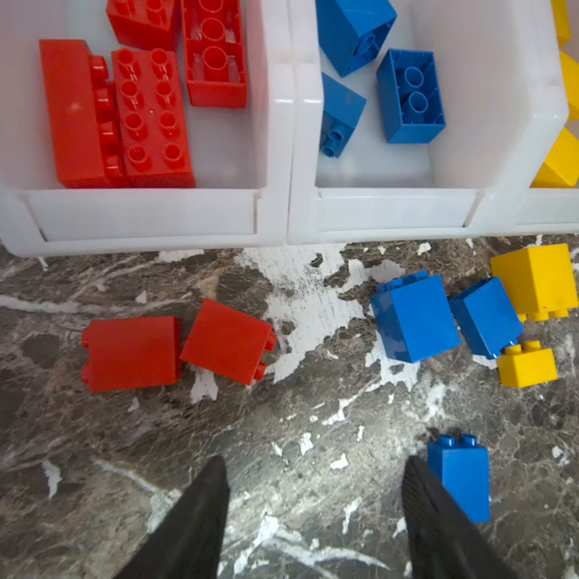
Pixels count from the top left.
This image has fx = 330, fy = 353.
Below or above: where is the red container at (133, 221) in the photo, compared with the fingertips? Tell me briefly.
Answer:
In the photo, the red container at (133, 221) is above the fingertips.
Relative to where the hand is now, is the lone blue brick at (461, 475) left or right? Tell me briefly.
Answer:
Right.
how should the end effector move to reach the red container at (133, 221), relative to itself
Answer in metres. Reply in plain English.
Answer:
About 0.078 m to the left, 0.048 m up and 0.081 m forward.
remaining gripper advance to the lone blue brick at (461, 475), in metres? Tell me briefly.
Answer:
Roughly 0.062 m.
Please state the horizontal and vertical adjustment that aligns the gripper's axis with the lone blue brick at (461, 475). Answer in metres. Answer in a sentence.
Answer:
It's 0.087 m to the right and 0.089 m down in the gripper's frame.
